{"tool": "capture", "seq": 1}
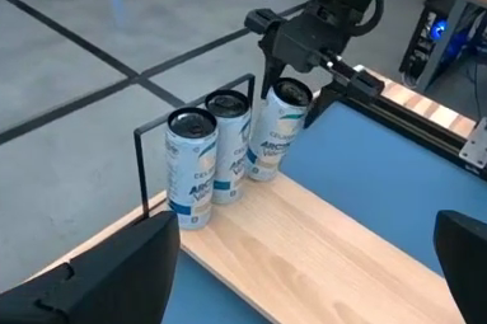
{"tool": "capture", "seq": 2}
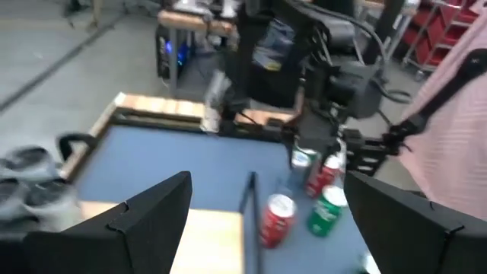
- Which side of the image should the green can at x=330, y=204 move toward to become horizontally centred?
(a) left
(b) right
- (a) left
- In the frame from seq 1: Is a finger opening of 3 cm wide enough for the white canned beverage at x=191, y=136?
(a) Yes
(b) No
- (b) No
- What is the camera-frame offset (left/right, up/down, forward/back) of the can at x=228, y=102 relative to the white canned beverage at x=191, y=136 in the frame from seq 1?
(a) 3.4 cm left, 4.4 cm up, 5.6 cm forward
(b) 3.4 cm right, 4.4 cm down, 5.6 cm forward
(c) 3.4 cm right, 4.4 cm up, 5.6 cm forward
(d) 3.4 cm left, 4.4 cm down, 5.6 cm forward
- (c) 3.4 cm right, 4.4 cm up, 5.6 cm forward
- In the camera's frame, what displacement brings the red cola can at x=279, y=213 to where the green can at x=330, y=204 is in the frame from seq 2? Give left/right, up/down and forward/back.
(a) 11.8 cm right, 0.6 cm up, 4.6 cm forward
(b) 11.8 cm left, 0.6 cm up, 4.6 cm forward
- (a) 11.8 cm right, 0.6 cm up, 4.6 cm forward
